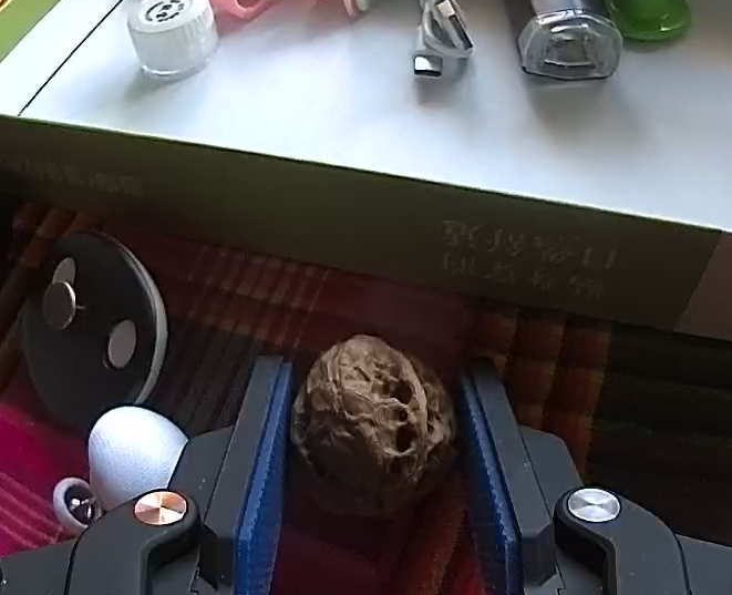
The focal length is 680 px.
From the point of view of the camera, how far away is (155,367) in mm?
130

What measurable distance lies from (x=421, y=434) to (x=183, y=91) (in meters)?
0.14

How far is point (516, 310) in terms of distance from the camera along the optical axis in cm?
14.4

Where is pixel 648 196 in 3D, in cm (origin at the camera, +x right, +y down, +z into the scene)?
(6.8, -2.3, 15.4)

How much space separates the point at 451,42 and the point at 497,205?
8.4 cm

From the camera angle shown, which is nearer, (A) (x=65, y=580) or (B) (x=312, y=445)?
(A) (x=65, y=580)

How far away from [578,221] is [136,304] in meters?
0.09

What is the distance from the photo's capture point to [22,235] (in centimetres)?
17.4

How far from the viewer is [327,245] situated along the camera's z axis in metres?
0.14

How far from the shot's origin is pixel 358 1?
199 millimetres

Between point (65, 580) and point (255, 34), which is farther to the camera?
point (255, 34)

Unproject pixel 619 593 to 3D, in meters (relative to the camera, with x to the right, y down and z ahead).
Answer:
(0.028, 0.034, 0.067)

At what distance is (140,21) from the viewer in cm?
18.8

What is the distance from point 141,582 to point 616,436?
0.09 metres

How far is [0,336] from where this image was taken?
0.16m

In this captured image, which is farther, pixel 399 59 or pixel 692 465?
pixel 399 59

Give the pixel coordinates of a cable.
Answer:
(440, 29)

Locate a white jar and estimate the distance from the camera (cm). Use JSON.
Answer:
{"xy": [174, 34], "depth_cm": 18.6}

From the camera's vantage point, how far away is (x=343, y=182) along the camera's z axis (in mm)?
124
